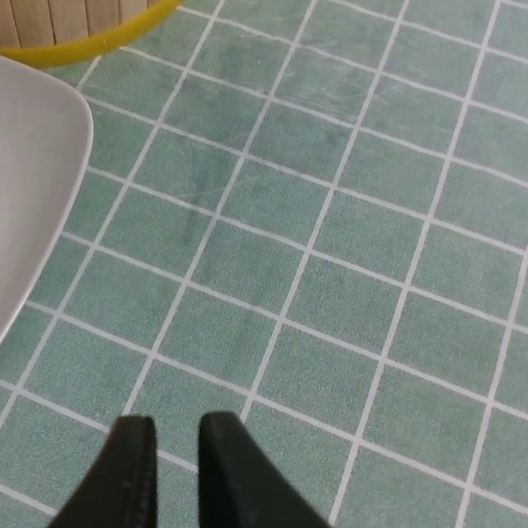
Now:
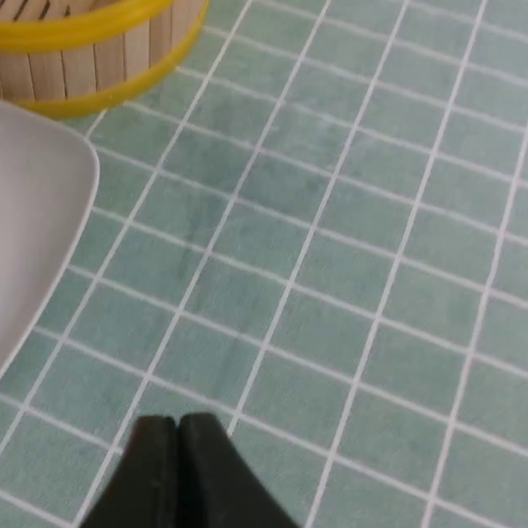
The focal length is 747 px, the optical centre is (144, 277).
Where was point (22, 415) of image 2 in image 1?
[16, 398]
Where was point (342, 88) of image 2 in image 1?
[364, 28]
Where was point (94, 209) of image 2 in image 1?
[89, 169]
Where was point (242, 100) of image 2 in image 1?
[252, 43]
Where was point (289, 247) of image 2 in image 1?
[306, 209]
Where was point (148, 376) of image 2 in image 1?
[153, 355]
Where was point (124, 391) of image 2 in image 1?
[127, 371]
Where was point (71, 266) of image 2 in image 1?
[65, 233]
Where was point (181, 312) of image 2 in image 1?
[188, 283]
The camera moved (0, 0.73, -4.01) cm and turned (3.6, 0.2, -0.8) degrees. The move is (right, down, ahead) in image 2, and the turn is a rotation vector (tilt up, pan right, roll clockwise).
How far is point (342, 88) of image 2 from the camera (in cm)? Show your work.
In image 1: (364, 28)
Lens distortion: small
Corrected for the turn = (364, 28) rotated by (-3.6, -0.2, 0.8) degrees = (360, 82)
Parallax in x = 360 - 342 = 18 px
Pixels from centre = 360 - 144 = 216 px
Depth = (focal length * move right - pixels from centre * move ahead) / parallax = (747 * 0 - 216 * (-4.01)) / 18 = (0 - (-866.16)) / 18 = 866.16 / 18 = 48.1 cm
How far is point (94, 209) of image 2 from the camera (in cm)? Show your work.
In image 1: (89, 169)
Lens distortion: small
Corrected for the turn = (89, 169) rotated by (-3.6, -0.2, 0.8) degrees = (88, 216)
Parallax in y = 216 - 209 = 7 px, too small to triangulate
Estimated depth: about 43.8 cm
